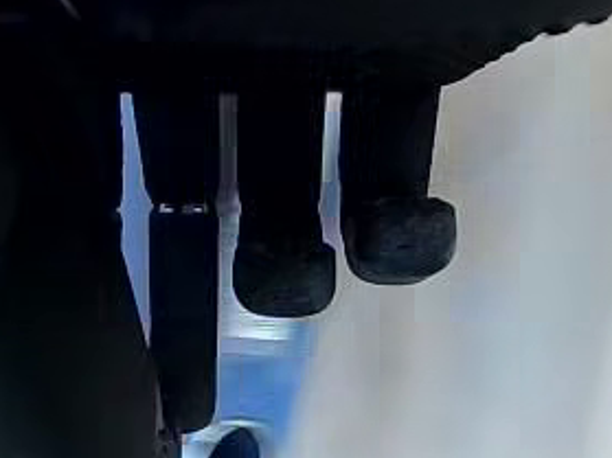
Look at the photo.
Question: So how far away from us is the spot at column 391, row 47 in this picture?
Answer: 7.6 cm.

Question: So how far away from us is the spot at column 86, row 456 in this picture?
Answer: 6.5 cm.

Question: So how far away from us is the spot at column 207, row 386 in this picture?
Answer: 13.3 cm.

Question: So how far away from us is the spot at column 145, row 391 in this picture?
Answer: 7.7 cm.

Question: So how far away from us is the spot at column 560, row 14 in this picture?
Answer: 7.2 cm.

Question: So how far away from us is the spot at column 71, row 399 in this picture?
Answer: 6.1 cm.

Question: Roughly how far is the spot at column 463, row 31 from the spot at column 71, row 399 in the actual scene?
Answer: 5.4 cm.

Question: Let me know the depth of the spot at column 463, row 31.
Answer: 7.2 cm.

